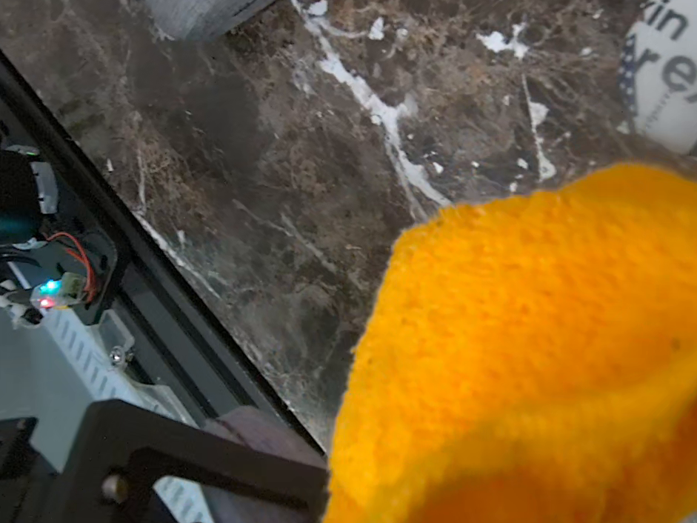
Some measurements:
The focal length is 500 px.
(1) How far away from the viewer does the surface at <109, 10> sit? Round it.
Solution: It's roughly 37 centimeters from the lens.
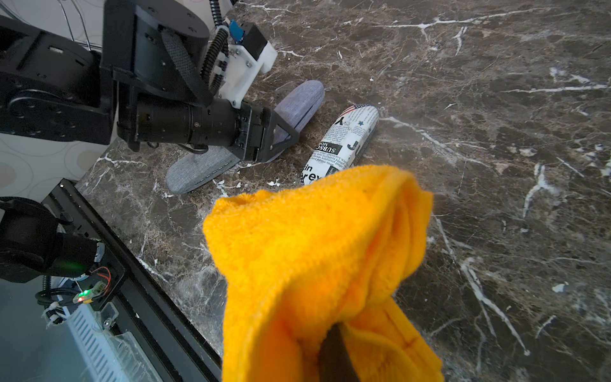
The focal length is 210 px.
(2) How far away from the viewer does the surface at <492, 267> sit? Round it.
Solution: It's roughly 23 centimeters from the lens.
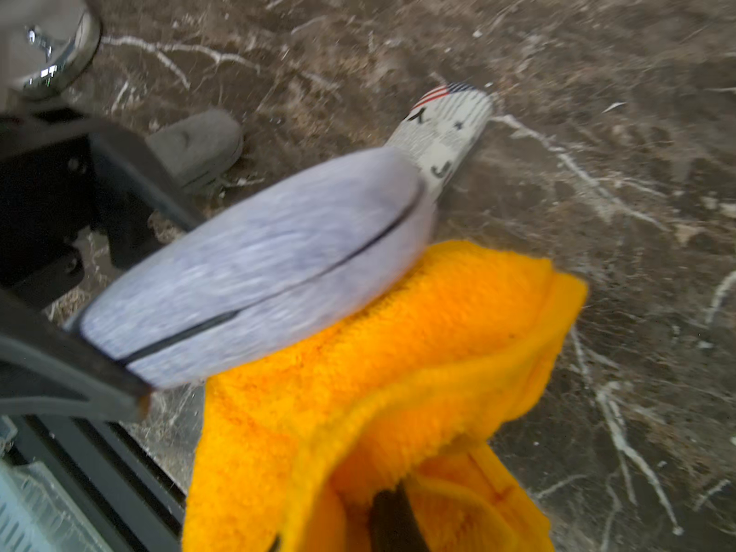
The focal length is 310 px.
(3) How far away from the viewer does the surface at <87, 231> sit? Round it.
Solution: It's roughly 14 centimeters from the lens.
